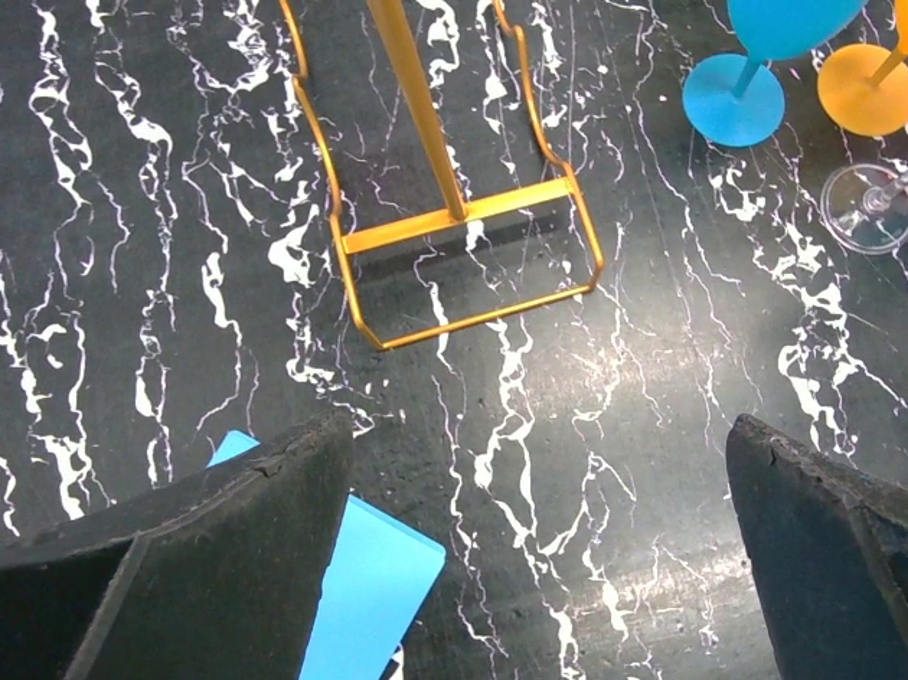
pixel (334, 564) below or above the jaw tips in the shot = below
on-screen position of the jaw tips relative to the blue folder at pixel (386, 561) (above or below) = above
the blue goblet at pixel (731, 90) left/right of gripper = right
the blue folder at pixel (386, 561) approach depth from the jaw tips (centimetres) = 6.4
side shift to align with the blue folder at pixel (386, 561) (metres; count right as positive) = -0.097
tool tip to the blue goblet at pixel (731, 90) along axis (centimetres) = 35.3
